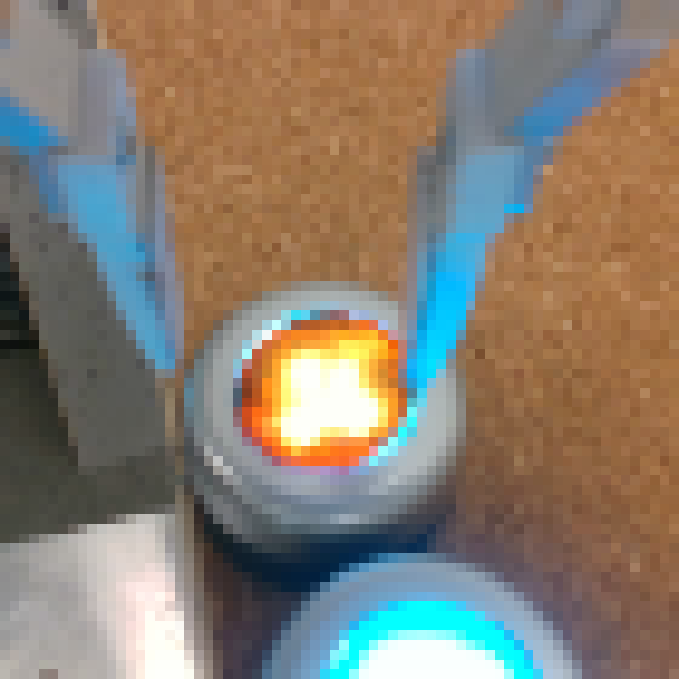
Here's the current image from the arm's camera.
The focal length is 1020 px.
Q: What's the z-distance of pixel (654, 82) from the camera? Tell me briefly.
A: The depth is 360 millimeters.
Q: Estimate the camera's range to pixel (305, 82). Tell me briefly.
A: That's 353 millimeters.
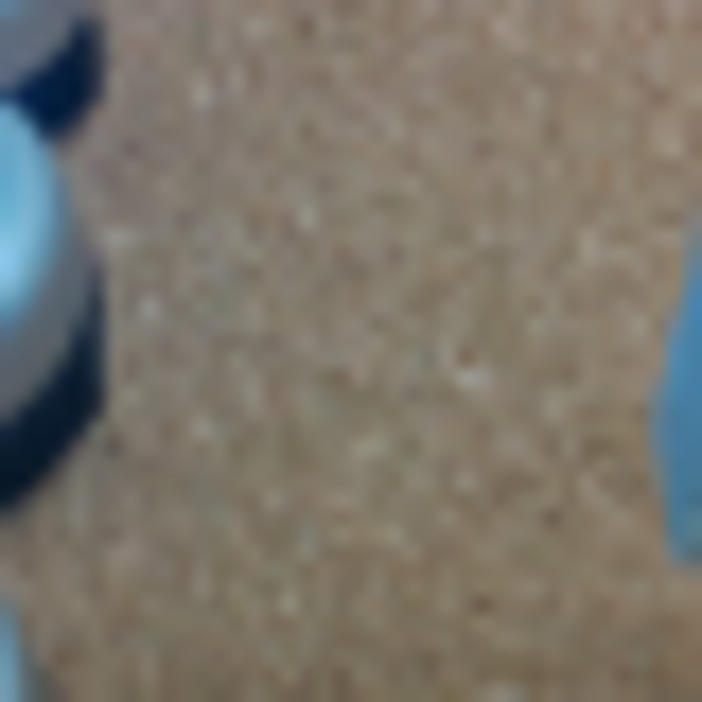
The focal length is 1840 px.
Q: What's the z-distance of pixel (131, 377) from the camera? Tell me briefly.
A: The depth is 293 millimeters.
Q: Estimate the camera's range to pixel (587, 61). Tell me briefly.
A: That's 339 millimeters.
